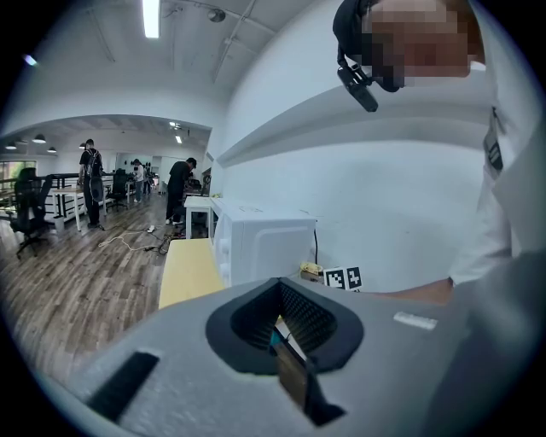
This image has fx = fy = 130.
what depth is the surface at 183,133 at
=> It's about 150.4 inches away.
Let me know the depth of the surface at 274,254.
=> 14.2 inches from the camera.
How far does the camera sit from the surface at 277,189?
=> I'd say 34.3 inches.
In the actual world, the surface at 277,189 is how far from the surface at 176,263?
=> Looks like 28.2 inches.
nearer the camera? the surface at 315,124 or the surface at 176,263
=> Should be the surface at 176,263.
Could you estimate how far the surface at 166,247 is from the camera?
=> It's about 61.4 inches away.
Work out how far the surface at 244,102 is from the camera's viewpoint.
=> 46.7 inches or so.
